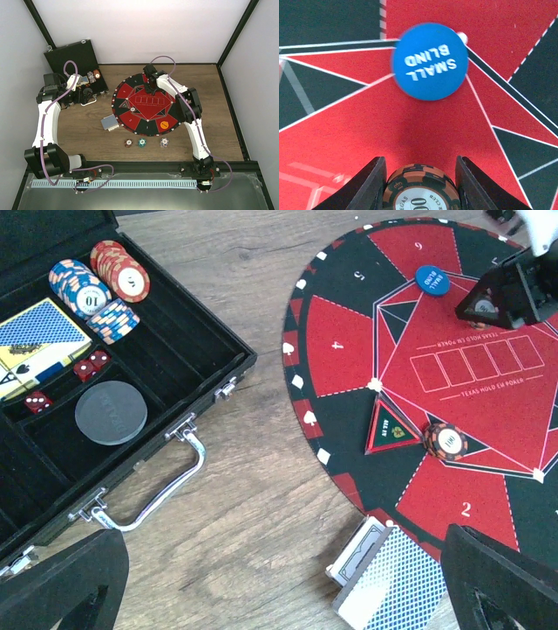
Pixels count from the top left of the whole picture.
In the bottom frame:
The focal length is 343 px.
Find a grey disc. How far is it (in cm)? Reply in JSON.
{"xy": [111, 411], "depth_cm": 30.9}
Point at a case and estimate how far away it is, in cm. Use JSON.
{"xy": [183, 381], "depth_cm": 33.6}
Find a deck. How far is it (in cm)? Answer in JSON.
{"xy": [388, 582], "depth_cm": 27.3}
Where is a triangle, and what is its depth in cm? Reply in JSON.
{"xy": [390, 429], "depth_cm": 36.0}
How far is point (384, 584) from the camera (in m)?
0.272
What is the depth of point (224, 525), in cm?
30.5
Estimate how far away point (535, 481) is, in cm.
37.2
